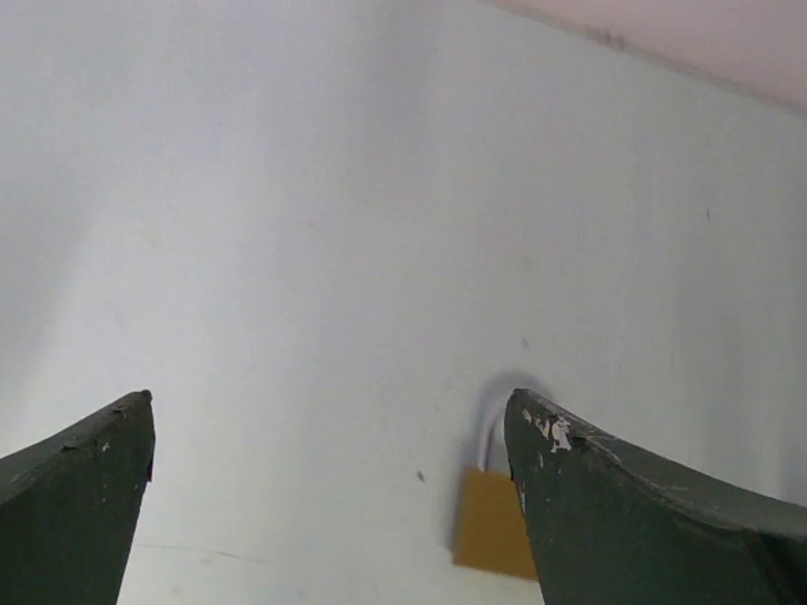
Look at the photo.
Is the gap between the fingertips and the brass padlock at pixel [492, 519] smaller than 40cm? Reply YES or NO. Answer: YES.
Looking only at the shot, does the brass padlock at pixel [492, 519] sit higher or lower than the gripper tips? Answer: Lower.
